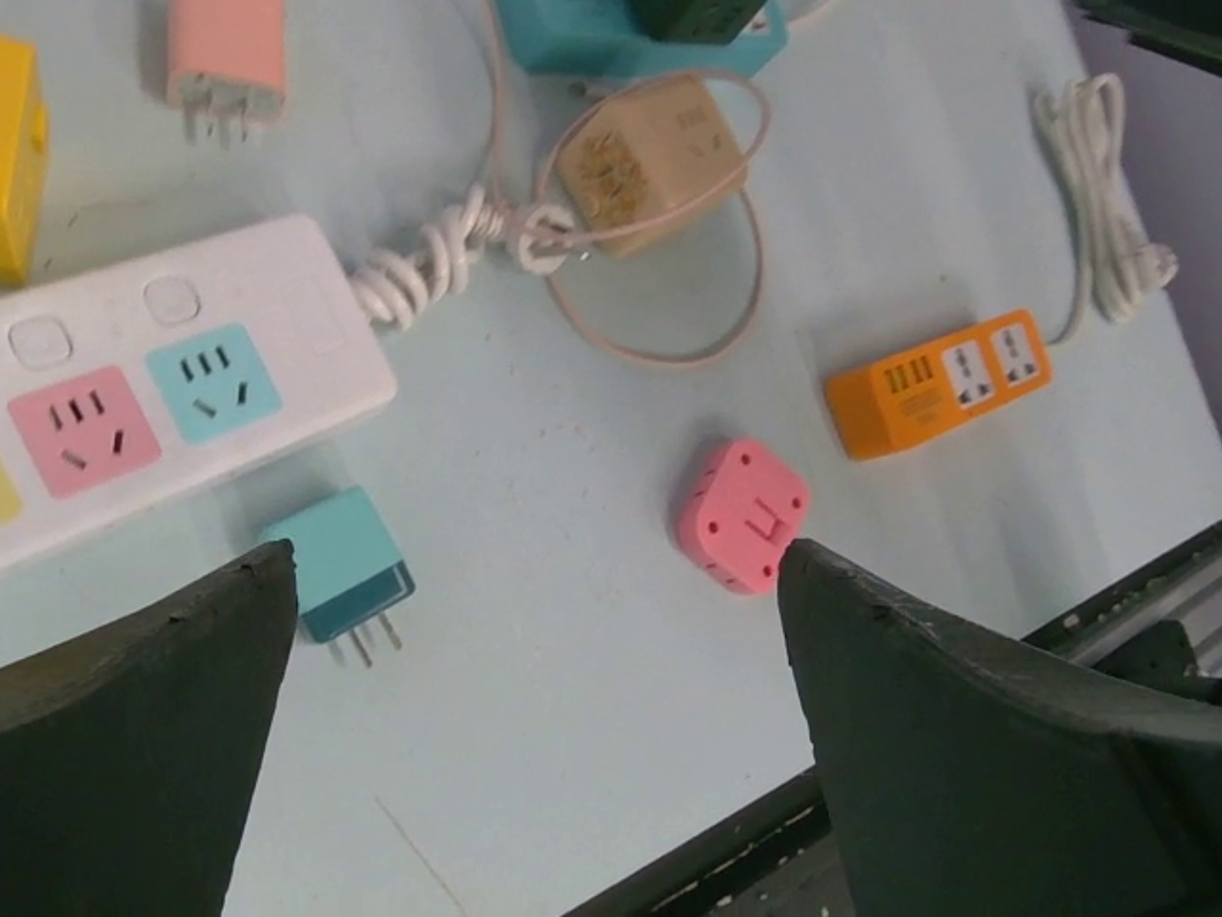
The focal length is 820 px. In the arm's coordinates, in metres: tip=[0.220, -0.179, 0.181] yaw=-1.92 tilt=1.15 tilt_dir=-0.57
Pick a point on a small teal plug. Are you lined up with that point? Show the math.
Small teal plug: at (337, 566)
Spot straight below the gripper: (341, 607)
Gap right in the image ≈ -0.002 m
Gap up in the image ≈ 0.014 m
Image right, in the arm's axes = (cos(yaw), sin(yaw)) = (cos(-1.92), sin(-1.92)) = (-0.342, -0.940)
Image up, in the arm's axes = (-sin(yaw), cos(yaw)) = (0.940, -0.342)
Move = gap right × image right + gap up × image up = -0.002 × (-0.342, -0.940) + 0.014 × (0.940, -0.342) = (0.014, -0.003) m
Goal = tip + move = (0.220, -0.179) + (0.014, -0.003) = (0.234, -0.182) m
Distance to move = √(0.014² + (-0.003)²) = 0.014 m
Lined up (within 0.02 m)? 0.014 < 0.02, so yes
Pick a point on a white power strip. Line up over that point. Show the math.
White power strip: at (54, 411)
Spot straight below the gripper: (341, 607)
Gap right in the image ≈ -0.093 m
Gap up in the image ≈ 0.058 m
Image right, in the arm's axes = (cos(yaw), sin(yaw)) = (cos(-1.92), sin(-1.92)) = (-0.342, -0.940)
Image up, in the arm's axes = (-sin(yaw), cos(yaw)) = (0.940, -0.342)
Move = gap right × image right + gap up × image up = -0.093 × (-0.342, -0.940) + 0.058 × (0.940, -0.342) = (0.086, 0.068) m
Goal = tip + move = (0.220, -0.179) + (0.086, 0.068) = (0.306, -0.111) m
Distance to move = √(0.086² + 0.068²) = 0.110 m
Lined up before the move (within 0.02 m)? 0.110 ≥ 0.02, so no
